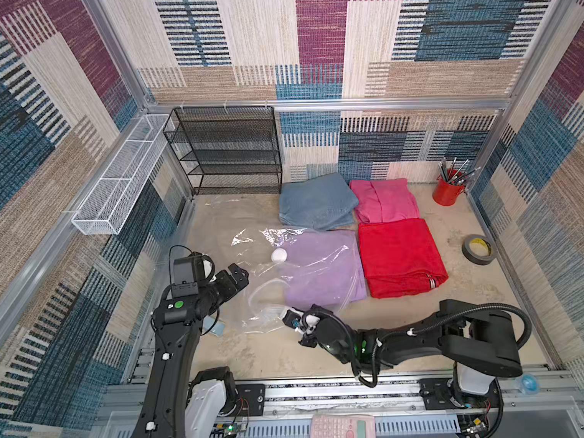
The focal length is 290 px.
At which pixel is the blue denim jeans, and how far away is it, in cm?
(326, 202), 111.6 cm
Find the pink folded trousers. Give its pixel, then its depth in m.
(378, 201), 1.097 m
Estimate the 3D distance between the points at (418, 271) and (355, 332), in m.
0.38
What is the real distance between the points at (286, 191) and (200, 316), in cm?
66.1
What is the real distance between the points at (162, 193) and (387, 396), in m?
0.98
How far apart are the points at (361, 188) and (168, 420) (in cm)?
93.9
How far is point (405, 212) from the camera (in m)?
1.07
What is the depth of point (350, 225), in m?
1.11
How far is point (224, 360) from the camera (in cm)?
81.7
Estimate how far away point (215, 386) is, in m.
0.62
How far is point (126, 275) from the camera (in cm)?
86.2
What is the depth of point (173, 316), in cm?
52.0
